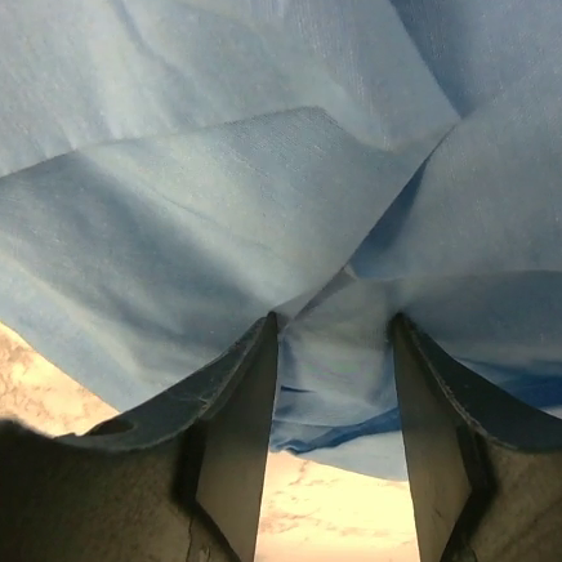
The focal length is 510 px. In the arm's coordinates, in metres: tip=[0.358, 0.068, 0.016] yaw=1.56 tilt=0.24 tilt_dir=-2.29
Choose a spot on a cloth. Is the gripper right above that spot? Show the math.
Cloth: pixel (487, 143)
Spot straight below the gripper: (337, 318)
Gap right in the picture: about 0.033 m
Gap up in the picture: about 0.060 m
Picture right, in the arm's axes = (cos(yaw), sin(yaw)) = (cos(1.56), sin(1.56)) = (0.011, 1.000)
Picture up, in the arm's axes = (-sin(yaw), cos(yaw)) = (-1.000, 0.011)
Move = gap right * picture right + gap up * picture up = 0.033 * (0.011, 1.000) + 0.060 * (-1.000, 0.011) = (-0.060, 0.034) m
Goal = tip + move = (0.358, 0.068) + (-0.060, 0.034) = (0.298, 0.102) m
Length of the move = sqrt((-0.060)^2 + 0.034^2) = 0.069 m
Lined up (within 0.02 m)? 0.069 >= 0.02, so no
